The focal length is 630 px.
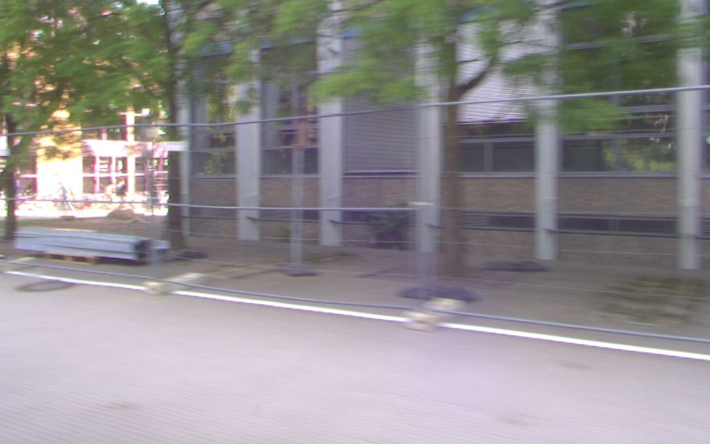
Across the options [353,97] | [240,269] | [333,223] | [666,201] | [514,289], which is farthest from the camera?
[333,223]

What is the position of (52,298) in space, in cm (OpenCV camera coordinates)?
(-360, 87, 758)

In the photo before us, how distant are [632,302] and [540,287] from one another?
1.31 m

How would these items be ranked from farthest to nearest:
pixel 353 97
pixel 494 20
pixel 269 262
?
pixel 269 262
pixel 353 97
pixel 494 20

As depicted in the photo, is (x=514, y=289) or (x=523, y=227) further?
(x=523, y=227)

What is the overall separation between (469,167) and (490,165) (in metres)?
0.50

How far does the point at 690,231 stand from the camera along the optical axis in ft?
38.8

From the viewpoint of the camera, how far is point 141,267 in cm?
973

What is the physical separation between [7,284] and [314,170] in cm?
926

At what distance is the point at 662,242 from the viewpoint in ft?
41.4

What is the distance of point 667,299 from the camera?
7.15 meters

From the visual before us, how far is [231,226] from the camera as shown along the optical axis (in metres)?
18.3

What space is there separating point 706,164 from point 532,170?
3.35 meters

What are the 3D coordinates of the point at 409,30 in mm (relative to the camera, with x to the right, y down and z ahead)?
(512, -1713, 5810)

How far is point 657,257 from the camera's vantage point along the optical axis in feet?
41.5

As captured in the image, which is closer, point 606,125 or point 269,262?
point 606,125

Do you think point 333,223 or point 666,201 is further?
point 333,223

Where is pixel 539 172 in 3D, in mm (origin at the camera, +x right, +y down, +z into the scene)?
(3804, -995, 13056)

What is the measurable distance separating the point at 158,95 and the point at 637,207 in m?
9.38

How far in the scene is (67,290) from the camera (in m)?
8.15

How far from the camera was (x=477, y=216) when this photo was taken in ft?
47.5

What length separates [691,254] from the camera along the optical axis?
1198 centimetres

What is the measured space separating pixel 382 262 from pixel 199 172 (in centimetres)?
1041
